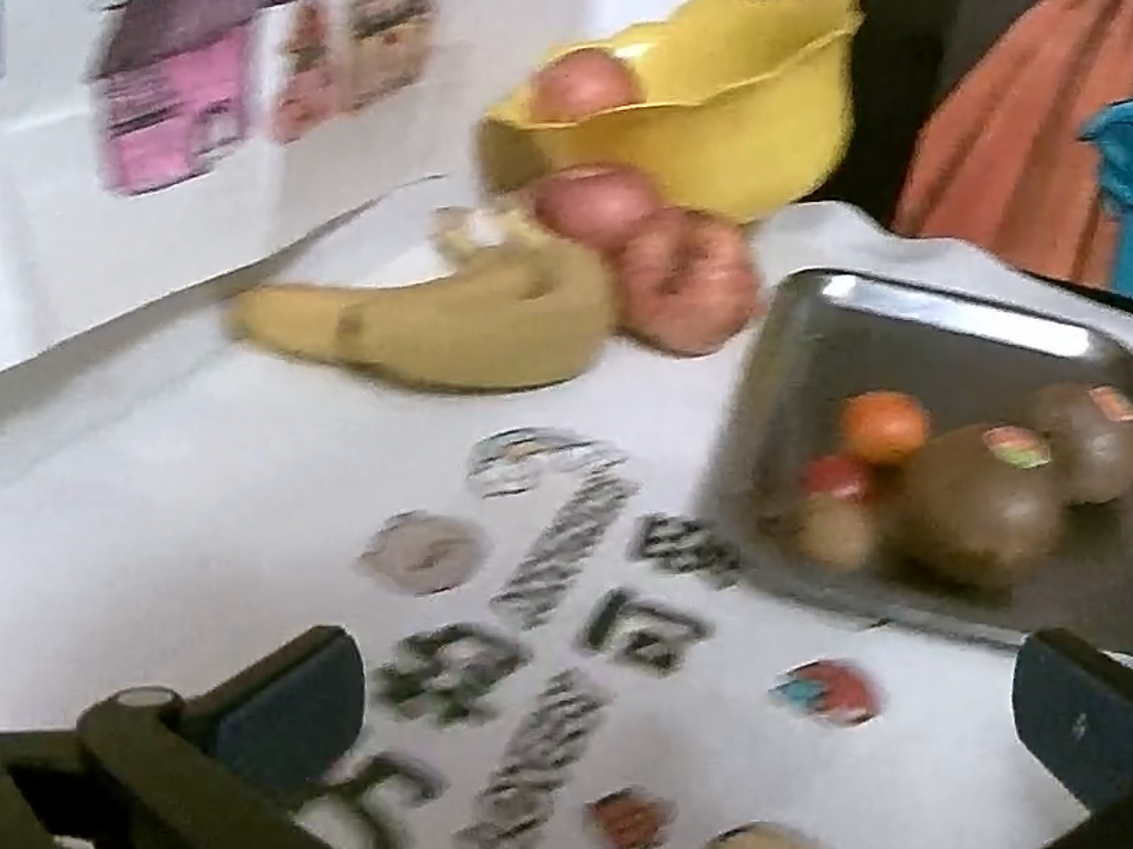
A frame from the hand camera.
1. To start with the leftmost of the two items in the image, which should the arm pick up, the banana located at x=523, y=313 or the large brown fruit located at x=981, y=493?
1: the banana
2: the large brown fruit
1
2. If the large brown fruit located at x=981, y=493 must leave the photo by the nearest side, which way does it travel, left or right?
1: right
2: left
1
